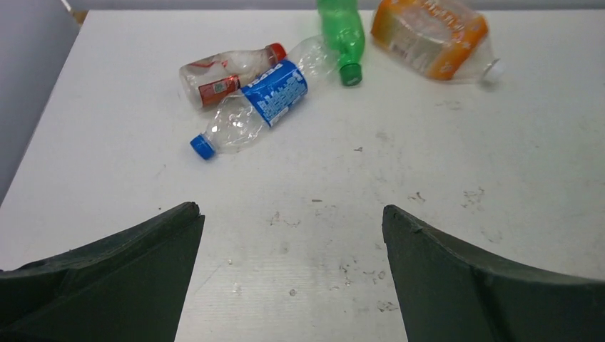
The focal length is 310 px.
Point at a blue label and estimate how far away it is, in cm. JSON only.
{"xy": [264, 100], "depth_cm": 39.4}
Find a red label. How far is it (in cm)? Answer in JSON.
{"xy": [218, 90], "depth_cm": 40.3}
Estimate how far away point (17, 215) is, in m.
0.374
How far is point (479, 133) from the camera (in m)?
0.418
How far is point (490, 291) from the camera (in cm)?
6.4
